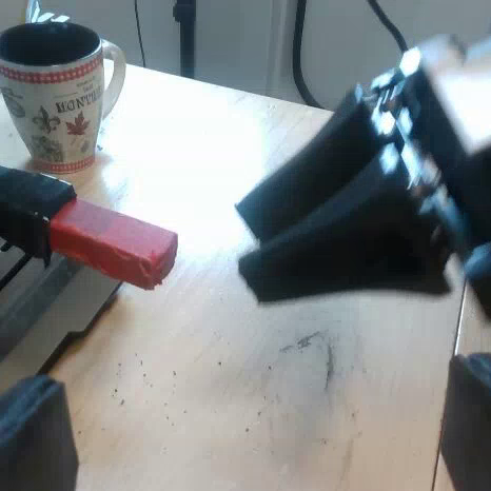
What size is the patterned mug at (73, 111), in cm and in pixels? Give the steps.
Physical size ≈ 11.5 cm
Endpoints: (49, 22), (88, 165)
Size in the image = √((88 - 49)² + (165 - 22)²) = 148 px
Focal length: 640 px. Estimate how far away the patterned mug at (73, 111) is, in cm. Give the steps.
Distance from the camera = focal length · physical size / size in the image = 640 · 11.5 / 148 = 49.7 cm
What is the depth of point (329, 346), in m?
0.407
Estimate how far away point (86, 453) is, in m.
0.339
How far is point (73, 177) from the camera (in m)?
0.532
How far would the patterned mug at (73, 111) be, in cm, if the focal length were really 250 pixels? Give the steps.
Distance from the camera = focal length · physical size / size in the image = 250 · 11.5 / 148 = 19.4 cm
